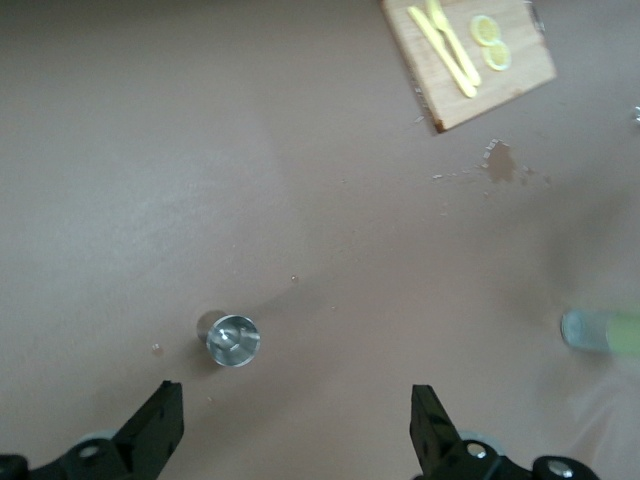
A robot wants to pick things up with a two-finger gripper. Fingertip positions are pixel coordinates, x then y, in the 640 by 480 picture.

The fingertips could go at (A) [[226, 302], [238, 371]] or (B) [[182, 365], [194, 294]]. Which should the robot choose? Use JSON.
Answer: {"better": "A", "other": "slips"}

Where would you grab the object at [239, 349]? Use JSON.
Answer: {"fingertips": [[206, 366], [250, 308]]}

